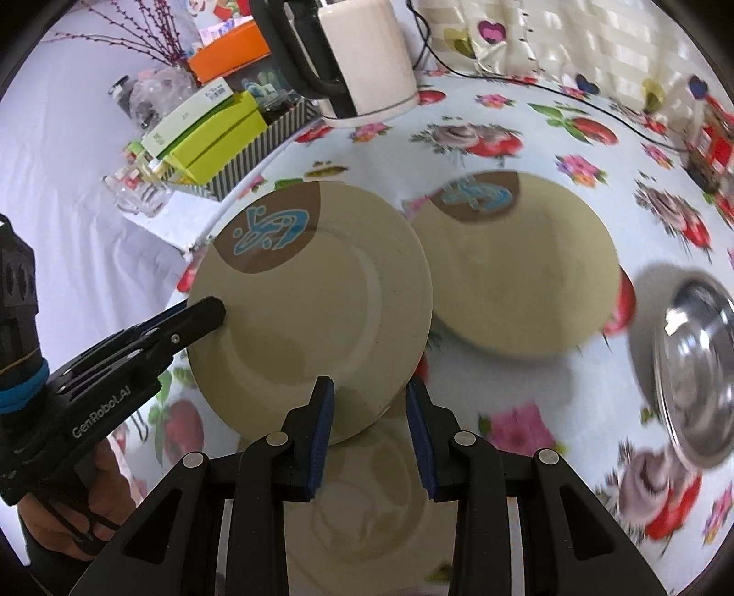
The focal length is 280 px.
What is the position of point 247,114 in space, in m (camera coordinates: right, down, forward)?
(-0.178, -0.296, 0.320)

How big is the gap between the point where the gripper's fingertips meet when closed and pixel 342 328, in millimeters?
32

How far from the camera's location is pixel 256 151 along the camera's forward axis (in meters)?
0.340

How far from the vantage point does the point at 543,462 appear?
0.062 m

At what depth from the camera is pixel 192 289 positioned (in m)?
0.160

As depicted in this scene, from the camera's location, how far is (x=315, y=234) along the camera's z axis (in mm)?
151

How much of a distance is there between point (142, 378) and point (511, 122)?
38.9cm

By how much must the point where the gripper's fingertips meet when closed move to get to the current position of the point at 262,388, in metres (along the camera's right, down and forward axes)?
(-0.057, 0.005, 0.012)

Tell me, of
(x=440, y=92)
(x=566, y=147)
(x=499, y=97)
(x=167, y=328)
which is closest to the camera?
(x=167, y=328)

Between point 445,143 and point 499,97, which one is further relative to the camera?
point 499,97

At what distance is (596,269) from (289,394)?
0.660 ft

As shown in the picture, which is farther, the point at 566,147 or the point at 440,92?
the point at 440,92

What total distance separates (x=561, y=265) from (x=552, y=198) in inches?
2.18

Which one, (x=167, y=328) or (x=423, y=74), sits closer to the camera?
(x=167, y=328)

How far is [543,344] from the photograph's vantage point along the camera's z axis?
13.2 centimetres

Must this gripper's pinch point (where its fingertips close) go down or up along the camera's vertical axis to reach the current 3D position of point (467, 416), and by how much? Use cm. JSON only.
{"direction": "down", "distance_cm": 2.2}

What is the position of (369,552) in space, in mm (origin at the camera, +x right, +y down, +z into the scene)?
(2, 137, 117)

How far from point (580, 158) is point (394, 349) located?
0.276m

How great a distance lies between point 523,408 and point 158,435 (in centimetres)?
31.0

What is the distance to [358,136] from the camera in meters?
0.299

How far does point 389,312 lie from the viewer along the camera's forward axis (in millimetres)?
132

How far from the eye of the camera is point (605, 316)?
12.1cm

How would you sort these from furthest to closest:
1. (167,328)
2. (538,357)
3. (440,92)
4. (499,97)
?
(440,92), (499,97), (538,357), (167,328)

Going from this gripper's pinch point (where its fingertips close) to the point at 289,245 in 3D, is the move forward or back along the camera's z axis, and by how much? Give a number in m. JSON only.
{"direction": "forward", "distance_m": 0.025}

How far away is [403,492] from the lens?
129 millimetres

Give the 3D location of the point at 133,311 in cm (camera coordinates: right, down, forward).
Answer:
(-89.0, -0.1, 80.7)

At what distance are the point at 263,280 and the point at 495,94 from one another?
39.7 cm
